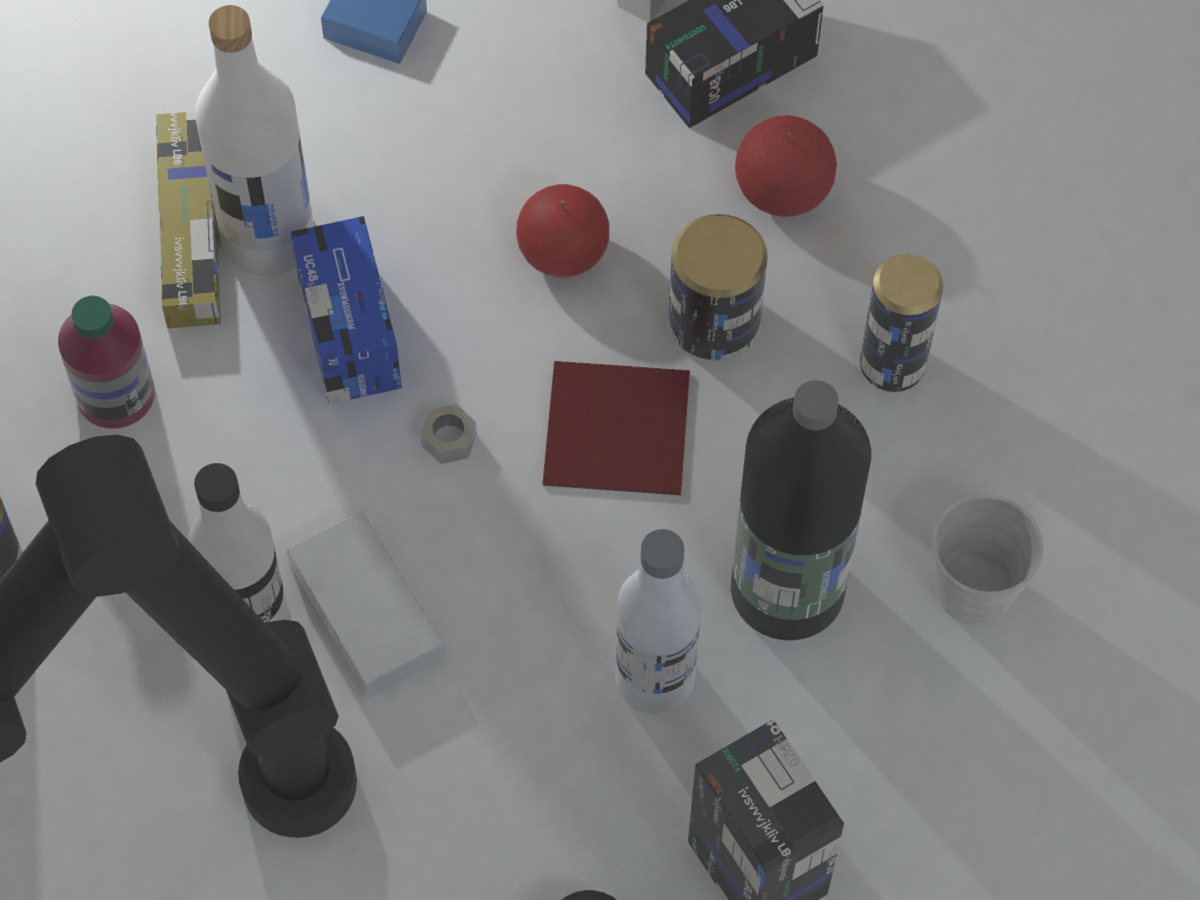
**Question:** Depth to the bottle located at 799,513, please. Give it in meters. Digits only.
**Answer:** 2.07

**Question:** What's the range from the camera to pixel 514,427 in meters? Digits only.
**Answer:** 2.35

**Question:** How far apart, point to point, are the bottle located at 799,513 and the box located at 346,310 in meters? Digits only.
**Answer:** 0.44

